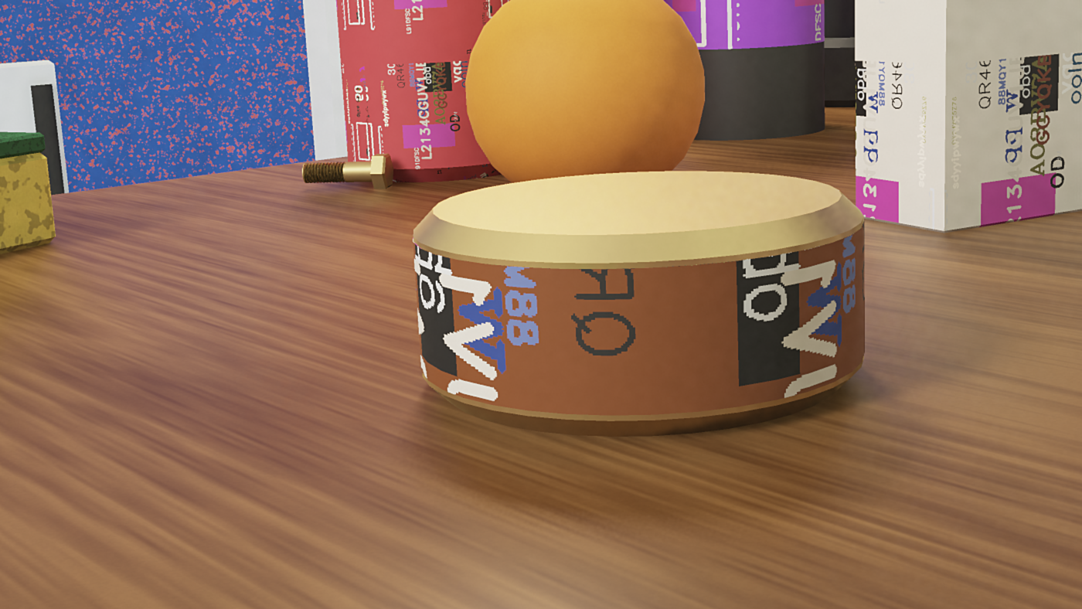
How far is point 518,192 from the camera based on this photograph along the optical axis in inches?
12.10

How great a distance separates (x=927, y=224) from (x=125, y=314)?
22.3 cm

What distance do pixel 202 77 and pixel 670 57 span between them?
2751mm

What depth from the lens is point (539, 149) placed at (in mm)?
490

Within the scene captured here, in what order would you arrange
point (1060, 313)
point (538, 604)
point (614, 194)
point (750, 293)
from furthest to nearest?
point (1060, 313) > point (614, 194) > point (750, 293) > point (538, 604)

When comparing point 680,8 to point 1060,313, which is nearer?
point 1060,313

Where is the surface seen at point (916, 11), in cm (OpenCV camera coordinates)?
(10.5, -8.2, 43.1)

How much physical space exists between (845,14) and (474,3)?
29.5 centimetres

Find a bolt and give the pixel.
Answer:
(352, 171)

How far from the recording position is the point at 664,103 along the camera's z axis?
19.22 inches

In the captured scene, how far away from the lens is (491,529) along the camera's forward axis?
22.2 cm

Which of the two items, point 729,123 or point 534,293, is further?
point 729,123

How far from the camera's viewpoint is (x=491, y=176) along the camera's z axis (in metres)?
0.600

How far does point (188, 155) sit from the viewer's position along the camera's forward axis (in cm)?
315.7

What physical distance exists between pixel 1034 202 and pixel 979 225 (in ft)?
0.071

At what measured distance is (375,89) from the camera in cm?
58.5

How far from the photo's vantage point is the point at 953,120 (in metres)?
0.428

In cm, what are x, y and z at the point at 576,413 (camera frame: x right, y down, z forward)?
(0.6, 1.8, 25.9)
